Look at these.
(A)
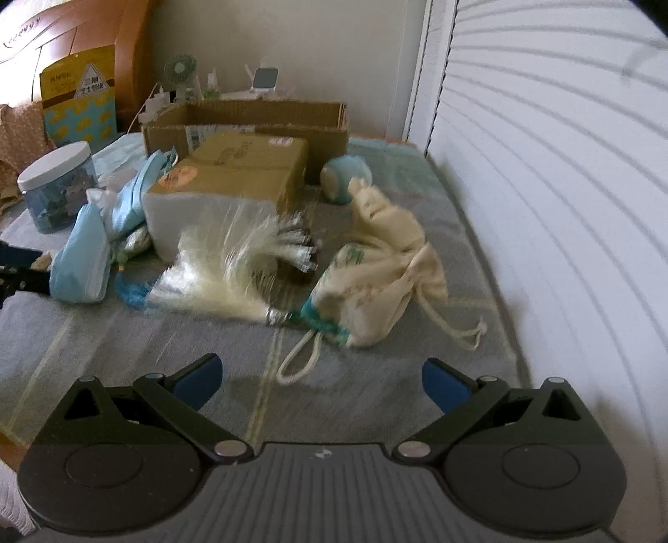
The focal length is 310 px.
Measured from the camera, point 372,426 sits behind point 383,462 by 0.089 m.
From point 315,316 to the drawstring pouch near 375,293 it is 0.036 m.
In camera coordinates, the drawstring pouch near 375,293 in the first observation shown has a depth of 0.157 m.
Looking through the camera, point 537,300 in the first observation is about 0.180 m away.
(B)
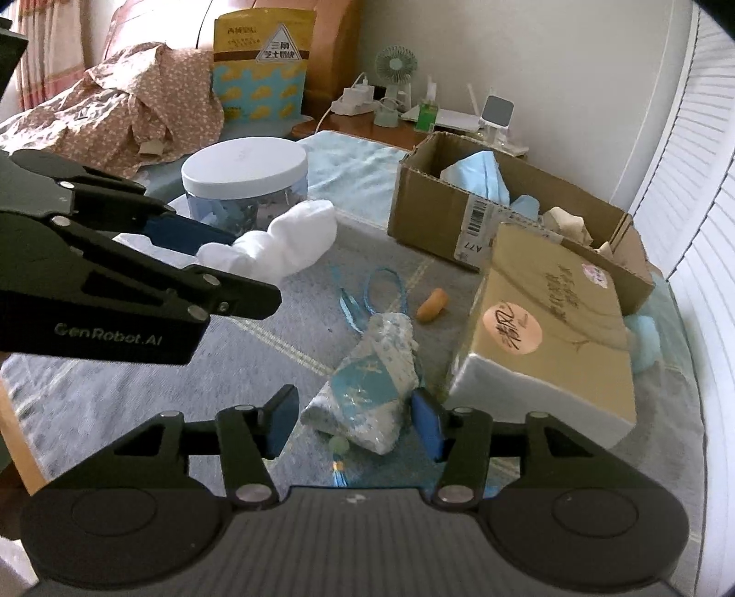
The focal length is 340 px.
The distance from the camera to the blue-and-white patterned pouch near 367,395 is 0.156 m.
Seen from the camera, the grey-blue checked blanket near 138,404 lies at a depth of 0.161 m.
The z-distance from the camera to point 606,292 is 0.177 m.
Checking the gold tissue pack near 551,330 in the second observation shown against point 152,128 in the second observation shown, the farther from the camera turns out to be point 152,128 in the second observation shown.
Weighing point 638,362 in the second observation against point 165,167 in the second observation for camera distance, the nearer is point 638,362 in the second observation.
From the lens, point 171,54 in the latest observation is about 0.598 m away.
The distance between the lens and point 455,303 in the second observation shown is 0.241 m.
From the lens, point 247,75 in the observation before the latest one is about 0.843 m away.
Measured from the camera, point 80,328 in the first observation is 0.164 m away.
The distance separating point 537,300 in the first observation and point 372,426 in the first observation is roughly 0.144 m.
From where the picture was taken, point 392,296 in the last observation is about 0.241 m away.
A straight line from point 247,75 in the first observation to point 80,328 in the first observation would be 1.002 m long.
